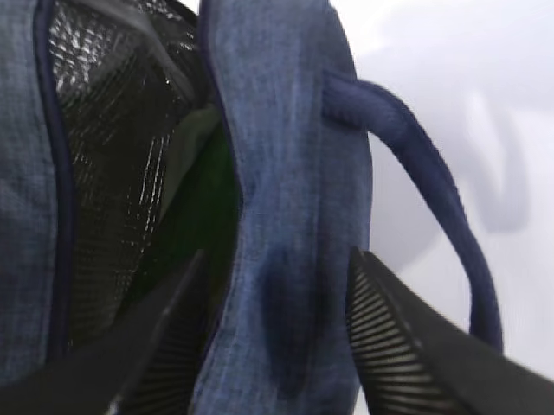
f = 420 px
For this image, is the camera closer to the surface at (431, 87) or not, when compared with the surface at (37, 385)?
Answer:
no
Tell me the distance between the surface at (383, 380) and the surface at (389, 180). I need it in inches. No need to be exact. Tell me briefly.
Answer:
9 inches or so.
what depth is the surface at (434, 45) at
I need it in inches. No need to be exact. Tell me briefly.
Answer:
About 13 inches.
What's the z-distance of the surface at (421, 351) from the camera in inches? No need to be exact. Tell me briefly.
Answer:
Estimated at 3 inches.
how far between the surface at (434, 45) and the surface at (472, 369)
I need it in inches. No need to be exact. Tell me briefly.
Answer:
Approximately 12 inches.
